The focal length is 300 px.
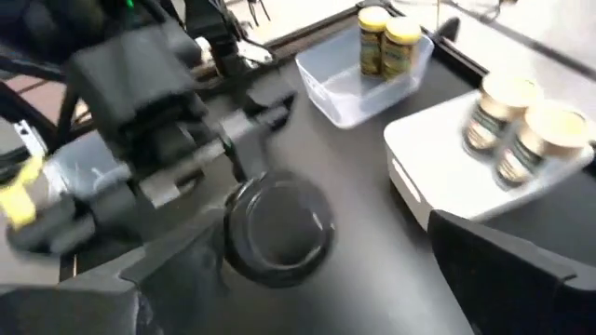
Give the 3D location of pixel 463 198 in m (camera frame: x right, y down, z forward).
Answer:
(0.218, 0.040, 0.406)

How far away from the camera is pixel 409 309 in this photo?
34.6 centimetres

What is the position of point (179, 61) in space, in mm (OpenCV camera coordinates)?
(-63, -55, 153)

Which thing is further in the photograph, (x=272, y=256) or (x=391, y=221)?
(x=391, y=221)

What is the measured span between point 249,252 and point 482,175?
0.412m

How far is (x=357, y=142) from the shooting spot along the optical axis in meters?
0.499

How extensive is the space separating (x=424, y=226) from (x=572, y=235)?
0.578 ft

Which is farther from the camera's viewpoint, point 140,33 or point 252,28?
point 252,28

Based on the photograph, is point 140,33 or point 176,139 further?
point 176,139

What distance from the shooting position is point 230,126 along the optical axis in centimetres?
20.2

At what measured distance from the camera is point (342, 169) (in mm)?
474

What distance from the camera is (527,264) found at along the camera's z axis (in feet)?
0.216

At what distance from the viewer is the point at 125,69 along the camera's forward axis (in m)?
0.141

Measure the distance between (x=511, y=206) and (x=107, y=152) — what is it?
627mm

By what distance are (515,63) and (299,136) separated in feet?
6.287

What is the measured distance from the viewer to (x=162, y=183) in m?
0.194

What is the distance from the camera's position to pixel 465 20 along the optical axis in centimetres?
212.1

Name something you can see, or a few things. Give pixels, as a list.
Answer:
- dark lid [278, 228]
